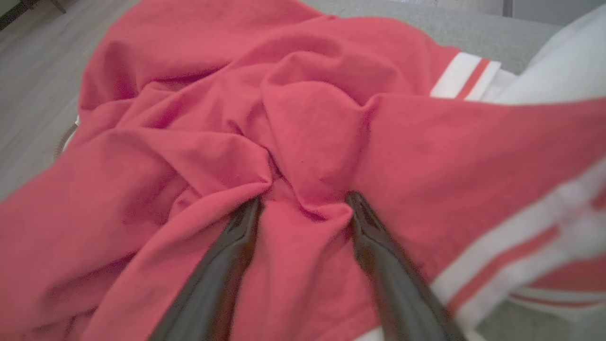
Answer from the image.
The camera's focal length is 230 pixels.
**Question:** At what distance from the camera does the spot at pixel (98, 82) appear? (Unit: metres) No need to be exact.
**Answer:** 0.15m

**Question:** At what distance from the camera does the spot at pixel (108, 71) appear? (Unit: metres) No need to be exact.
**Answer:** 0.14m

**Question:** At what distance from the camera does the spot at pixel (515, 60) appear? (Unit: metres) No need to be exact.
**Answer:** 0.13m

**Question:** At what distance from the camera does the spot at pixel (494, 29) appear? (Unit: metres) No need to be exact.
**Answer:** 0.15m

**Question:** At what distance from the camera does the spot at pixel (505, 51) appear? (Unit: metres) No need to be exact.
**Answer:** 0.14m

